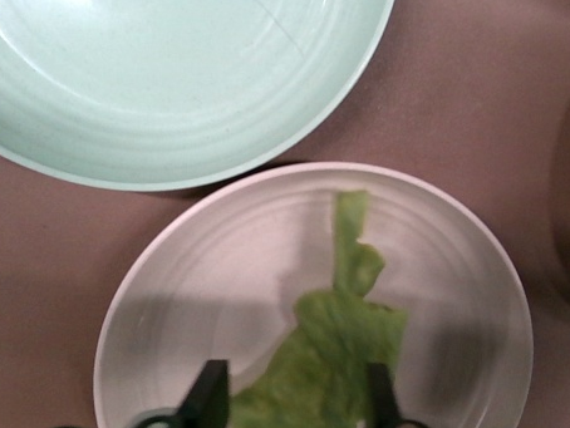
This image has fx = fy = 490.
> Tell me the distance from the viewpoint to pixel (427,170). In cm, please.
22.8
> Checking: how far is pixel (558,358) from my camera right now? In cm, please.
25.3
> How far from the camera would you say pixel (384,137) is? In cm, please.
22.3
